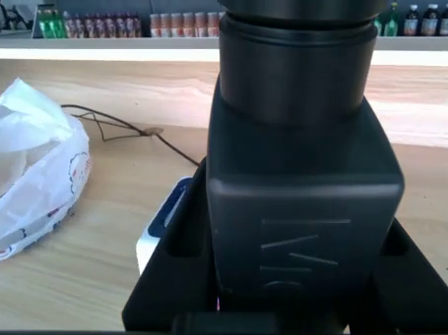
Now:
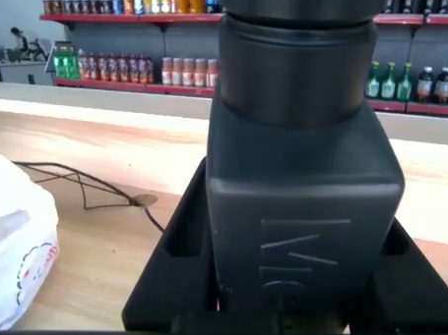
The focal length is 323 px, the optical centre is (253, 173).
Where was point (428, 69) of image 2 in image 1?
[414, 7]
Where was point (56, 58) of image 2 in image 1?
[42, 22]
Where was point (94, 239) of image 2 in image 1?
[116, 160]
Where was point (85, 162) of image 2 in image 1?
[97, 103]
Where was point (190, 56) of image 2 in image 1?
[177, 11]
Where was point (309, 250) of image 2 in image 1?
on the gripper
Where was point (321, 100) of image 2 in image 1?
on the gripper
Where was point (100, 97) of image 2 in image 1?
[105, 42]
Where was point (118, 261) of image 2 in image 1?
[140, 172]
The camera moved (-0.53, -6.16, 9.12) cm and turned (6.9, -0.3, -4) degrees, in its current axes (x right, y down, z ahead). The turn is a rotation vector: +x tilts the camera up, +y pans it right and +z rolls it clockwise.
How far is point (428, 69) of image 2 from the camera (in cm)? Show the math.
Same point in image 1: (414, 7)
Lens distortion: small
Corrected for the turn = (414, 7) rotated by (-6.9, 0.3, 4) degrees = (417, 64)
Parallax in x = 417 − 428 = -11 px
Pixels from centre = 417 − 253 = 164 px
Depth = (focal length × move right − pixels from centre × move ahead) / parallax = (323 × (-0.53) − 164 × 9.12) / (-11) = (-171.19 − 1495.68) / (-11) = -1666.87 / (-11) = 151.5 cm
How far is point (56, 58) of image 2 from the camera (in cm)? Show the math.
Same point in image 1: (42, 22)
Lens distortion: small
Corrected for the turn = (42, 22) rotated by (-6.9, 0.3, 4) degrees = (64, 54)
Parallax in x = 64 − 56 = 8 px, too small to triangulate
Estimated depth ≈ 179.8 cm
